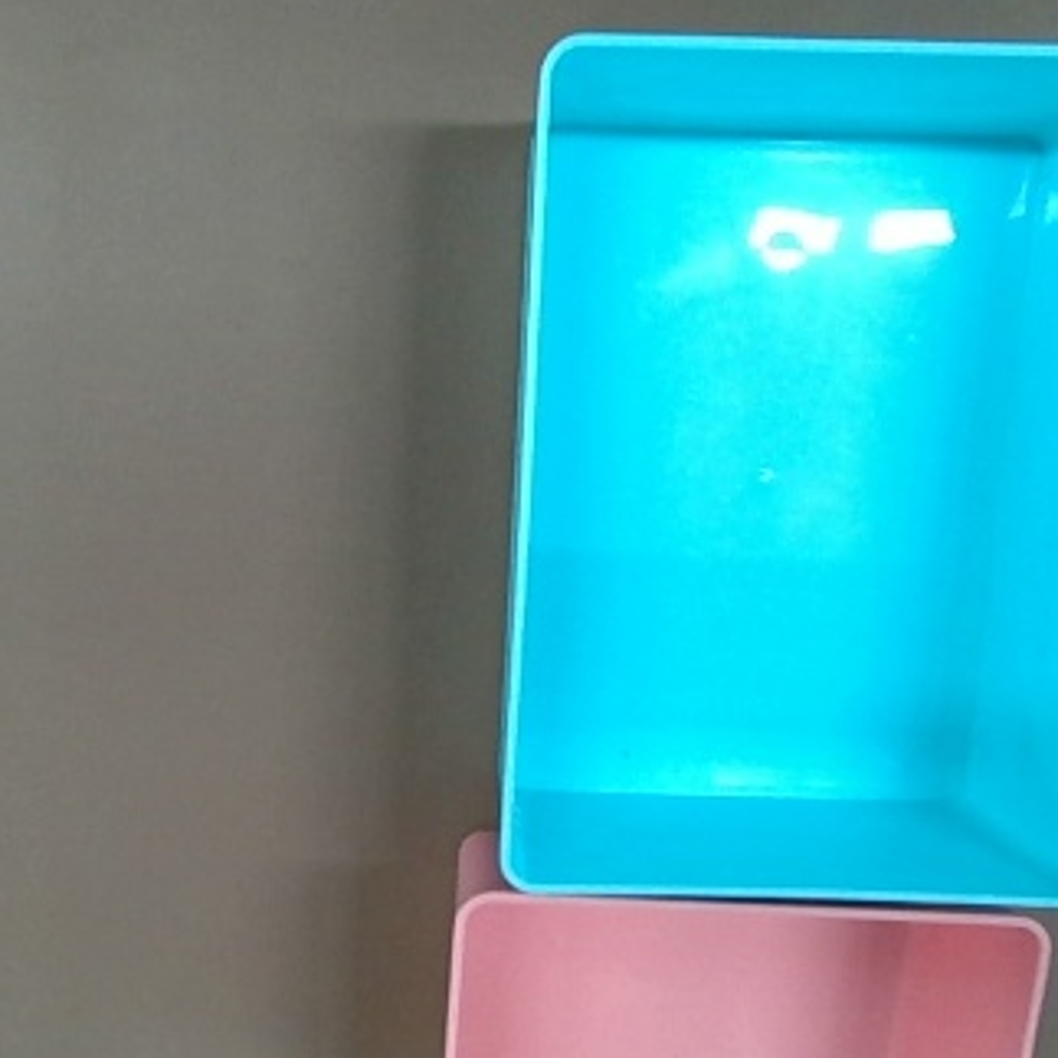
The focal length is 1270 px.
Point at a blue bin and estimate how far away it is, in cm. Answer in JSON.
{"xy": [856, 289], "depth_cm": 54.6}
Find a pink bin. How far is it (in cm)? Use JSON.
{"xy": [850, 1043], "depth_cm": 61.8}
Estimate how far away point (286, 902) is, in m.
0.615
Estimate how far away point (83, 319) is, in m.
0.557
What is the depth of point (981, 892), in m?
0.502
